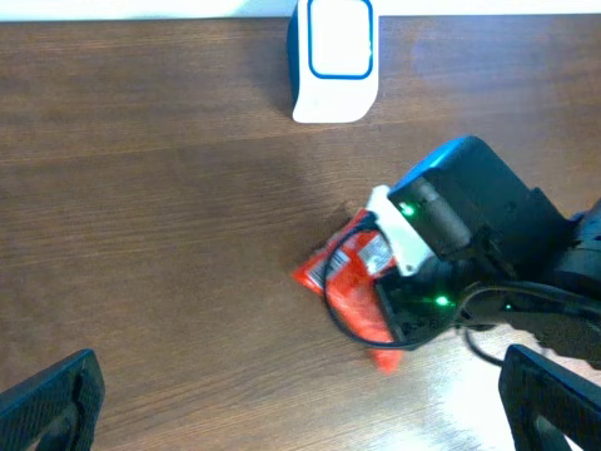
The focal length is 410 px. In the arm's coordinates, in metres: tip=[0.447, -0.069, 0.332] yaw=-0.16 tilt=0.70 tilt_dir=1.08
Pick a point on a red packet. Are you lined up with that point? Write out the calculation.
Red packet: at (362, 258)
Going straight down, the gripper lands at: (215, 320)
Offset right in the picture ≈ 0.138 m
Offset up in the picture ≈ 0.063 m
Picture right, in the arm's axes = (cos(yaw), sin(yaw)) = (cos(-0.16), sin(-0.16)) = (0.987, -0.159)
Picture up, in the arm's axes = (-sin(yaw), cos(yaw)) = (0.159, 0.987)
Move = offset right * picture right + offset up * picture up = 0.138 * (0.987, -0.159) + 0.063 * (0.159, 0.987) = (0.146, 0.040) m
Target = tip + move = (0.447, -0.069) + (0.146, 0.040) = (0.593, -0.029) m
Length of the move = sqrt(0.146^2 + 0.040^2) = 0.151 m
Lined up (within 0.02 m)? 0.151 >= 0.02, so no
